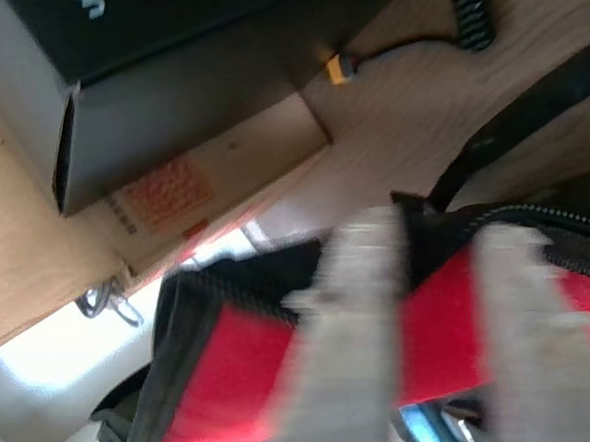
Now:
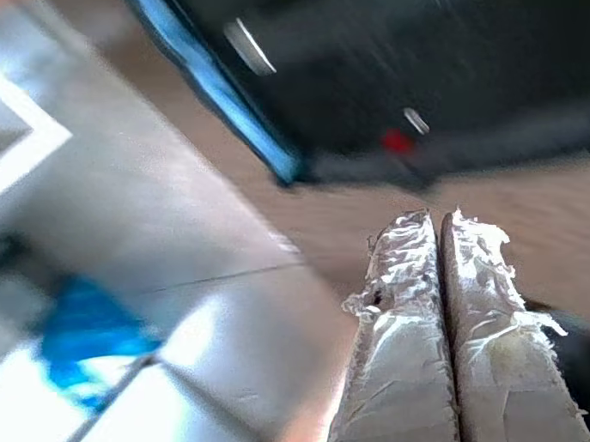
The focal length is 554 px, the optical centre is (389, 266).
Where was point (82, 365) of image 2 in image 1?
out of view
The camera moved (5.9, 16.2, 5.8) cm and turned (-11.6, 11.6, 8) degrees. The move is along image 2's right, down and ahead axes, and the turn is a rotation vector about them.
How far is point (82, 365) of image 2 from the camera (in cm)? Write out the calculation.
In image 1: out of view, so can't triangulate
Depth by eye ≈ 200.1 cm
